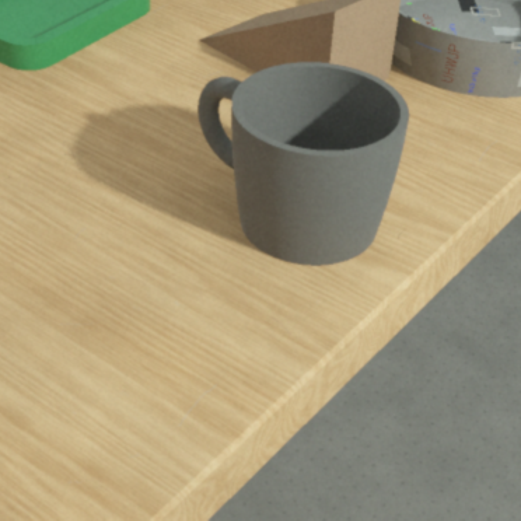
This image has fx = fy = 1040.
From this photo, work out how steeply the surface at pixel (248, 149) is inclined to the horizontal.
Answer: 88 degrees
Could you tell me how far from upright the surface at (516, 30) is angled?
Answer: 90 degrees
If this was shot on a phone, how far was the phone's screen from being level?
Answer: 50 degrees
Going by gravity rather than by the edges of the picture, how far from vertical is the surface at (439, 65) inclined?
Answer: 11 degrees
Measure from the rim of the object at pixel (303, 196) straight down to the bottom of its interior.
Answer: 5.5 centimeters
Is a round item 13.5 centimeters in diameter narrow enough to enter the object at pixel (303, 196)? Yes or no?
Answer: no
